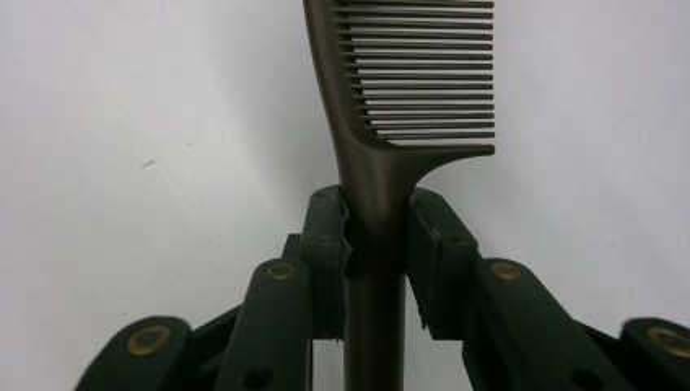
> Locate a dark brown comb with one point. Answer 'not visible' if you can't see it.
407,74
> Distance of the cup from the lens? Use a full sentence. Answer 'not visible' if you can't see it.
not visible
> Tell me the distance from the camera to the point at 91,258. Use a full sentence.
The estimated depth of the point at 91,258 from the camera is 145 mm.
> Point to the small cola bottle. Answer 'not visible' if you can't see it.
not visible
